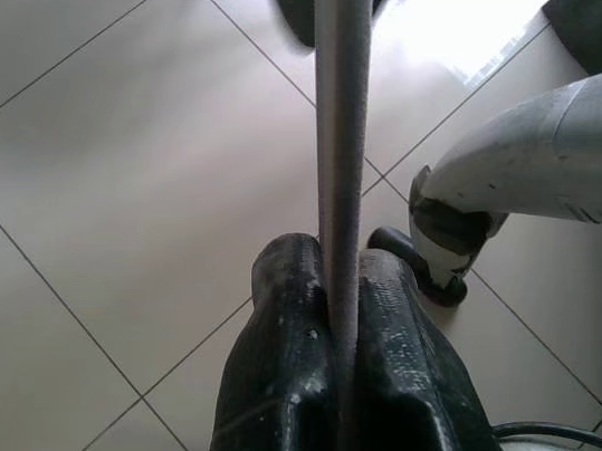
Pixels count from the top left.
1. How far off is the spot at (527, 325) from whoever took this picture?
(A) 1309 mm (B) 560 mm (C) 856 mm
(C) 856 mm
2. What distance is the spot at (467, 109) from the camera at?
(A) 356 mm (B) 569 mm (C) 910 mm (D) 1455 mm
(C) 910 mm
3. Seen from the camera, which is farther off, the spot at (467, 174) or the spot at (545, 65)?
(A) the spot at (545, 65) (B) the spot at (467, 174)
(A) the spot at (545, 65)
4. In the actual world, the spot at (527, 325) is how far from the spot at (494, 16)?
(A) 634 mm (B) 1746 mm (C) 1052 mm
(A) 634 mm
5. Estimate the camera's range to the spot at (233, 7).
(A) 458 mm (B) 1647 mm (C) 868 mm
(C) 868 mm
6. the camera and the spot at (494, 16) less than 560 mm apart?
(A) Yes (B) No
(B) No
